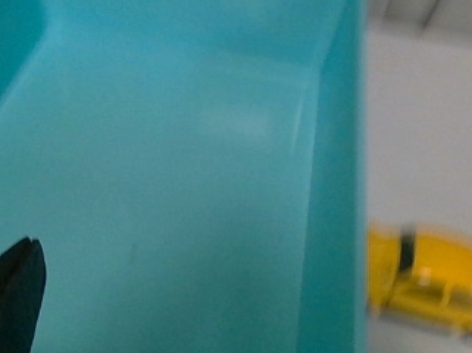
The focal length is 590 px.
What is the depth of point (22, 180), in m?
0.36
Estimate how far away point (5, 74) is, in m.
0.40
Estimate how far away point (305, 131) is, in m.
0.42
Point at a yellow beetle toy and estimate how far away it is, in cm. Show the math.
Location: (443, 284)
Edges: (431, 325), (454, 235)
Span in the image = sqrt((454 - 431)^2 + (325 - 235)^2) = 93 px
Real span ≈ 4.9 cm
Depth = focal length * real span / span in the image = 590 * 4.9 / 93 = 31.1 cm
